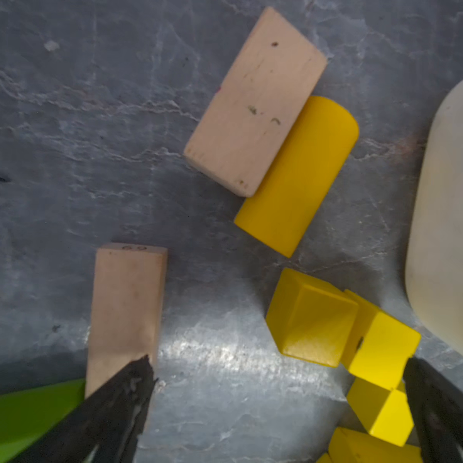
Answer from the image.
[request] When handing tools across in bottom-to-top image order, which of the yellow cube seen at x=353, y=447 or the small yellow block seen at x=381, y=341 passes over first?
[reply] the yellow cube
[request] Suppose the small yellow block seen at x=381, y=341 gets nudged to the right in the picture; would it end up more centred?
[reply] no
